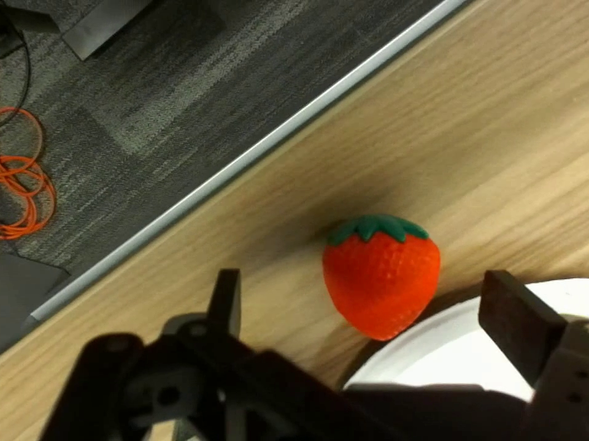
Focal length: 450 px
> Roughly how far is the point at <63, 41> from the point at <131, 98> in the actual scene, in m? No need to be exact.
0.20 m
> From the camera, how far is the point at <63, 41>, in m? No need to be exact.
1.10 m
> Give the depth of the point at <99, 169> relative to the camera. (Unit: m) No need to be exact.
1.23 m
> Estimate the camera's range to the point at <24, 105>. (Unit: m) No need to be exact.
1.15 m
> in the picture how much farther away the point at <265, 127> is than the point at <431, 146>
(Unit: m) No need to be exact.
1.06 m
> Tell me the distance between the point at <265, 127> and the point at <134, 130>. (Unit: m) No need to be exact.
0.36 m
